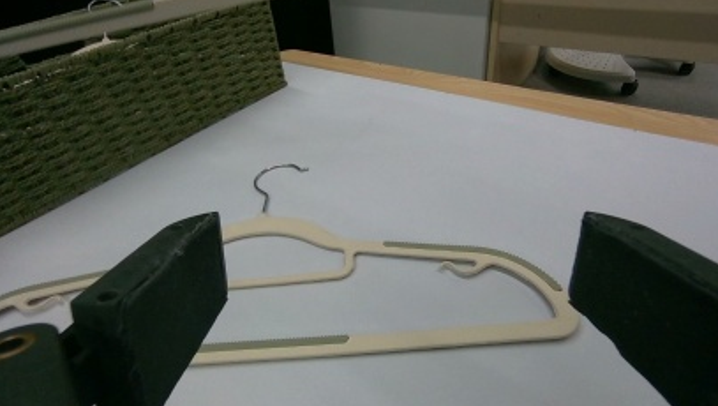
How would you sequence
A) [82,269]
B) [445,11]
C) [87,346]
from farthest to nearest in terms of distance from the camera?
[445,11] > [82,269] > [87,346]

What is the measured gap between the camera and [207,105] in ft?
1.51

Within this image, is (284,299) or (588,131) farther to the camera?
(588,131)

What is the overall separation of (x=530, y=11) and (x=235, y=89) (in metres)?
1.23

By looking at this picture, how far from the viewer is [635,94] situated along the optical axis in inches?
63.51

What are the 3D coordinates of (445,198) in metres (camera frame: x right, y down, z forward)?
(0.071, -0.004, 0.315)

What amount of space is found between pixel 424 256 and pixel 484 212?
0.07m

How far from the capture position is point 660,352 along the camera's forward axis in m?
0.07

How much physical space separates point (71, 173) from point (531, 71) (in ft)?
6.41

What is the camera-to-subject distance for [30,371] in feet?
0.17

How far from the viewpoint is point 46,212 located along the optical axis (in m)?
0.37

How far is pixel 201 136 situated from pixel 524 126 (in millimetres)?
363

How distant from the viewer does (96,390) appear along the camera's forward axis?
0.06 m

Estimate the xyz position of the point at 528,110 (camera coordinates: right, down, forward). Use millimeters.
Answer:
(183, -100, 412)

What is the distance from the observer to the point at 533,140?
366mm

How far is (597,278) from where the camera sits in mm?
83

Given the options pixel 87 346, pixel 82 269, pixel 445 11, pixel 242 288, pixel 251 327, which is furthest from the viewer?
pixel 445 11

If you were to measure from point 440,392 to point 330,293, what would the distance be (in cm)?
9.2

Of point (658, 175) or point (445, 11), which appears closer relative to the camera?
point (658, 175)

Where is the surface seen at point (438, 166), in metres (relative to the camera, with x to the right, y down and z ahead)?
(0.073, -0.033, 0.352)

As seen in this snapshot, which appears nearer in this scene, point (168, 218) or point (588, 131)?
point (168, 218)

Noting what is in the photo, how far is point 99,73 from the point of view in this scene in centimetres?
36.8

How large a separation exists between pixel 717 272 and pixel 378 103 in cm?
42.9
